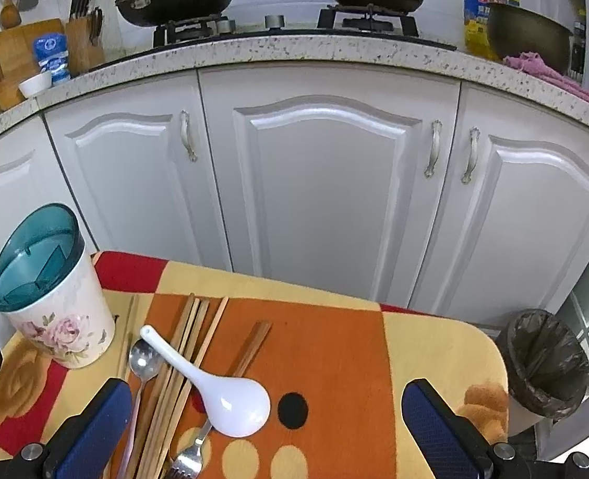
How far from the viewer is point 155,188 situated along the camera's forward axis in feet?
2.24

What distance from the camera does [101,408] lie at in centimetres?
7.4

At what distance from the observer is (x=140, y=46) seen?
0.97m

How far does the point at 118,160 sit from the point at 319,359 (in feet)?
2.08

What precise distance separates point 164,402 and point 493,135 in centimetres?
61.2

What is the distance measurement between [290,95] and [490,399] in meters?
0.51

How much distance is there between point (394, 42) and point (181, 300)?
0.47 metres

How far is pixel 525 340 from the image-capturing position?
638 mm

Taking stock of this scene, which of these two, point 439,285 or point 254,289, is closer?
point 254,289

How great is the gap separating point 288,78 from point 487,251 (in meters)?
0.52

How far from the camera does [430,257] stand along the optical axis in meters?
0.65

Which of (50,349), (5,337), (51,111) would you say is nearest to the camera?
(50,349)

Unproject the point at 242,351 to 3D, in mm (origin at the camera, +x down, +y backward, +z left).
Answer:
(108, -296, 50)

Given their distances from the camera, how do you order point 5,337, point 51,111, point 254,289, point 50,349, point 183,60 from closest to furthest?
1. point 50,349
2. point 254,289
3. point 183,60
4. point 5,337
5. point 51,111

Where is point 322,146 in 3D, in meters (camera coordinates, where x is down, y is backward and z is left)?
(-0.167, -0.558, -0.052)

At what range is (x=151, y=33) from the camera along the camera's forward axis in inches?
37.02

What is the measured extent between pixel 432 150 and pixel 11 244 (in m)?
0.62

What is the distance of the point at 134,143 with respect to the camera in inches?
24.19

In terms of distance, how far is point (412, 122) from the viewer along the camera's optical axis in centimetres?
49.5

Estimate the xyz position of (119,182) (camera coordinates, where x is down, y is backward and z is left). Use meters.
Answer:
(-0.152, -0.692, 0.417)

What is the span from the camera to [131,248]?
0.83 metres

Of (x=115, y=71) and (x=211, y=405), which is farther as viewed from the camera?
(x=115, y=71)

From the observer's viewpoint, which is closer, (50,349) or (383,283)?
(50,349)
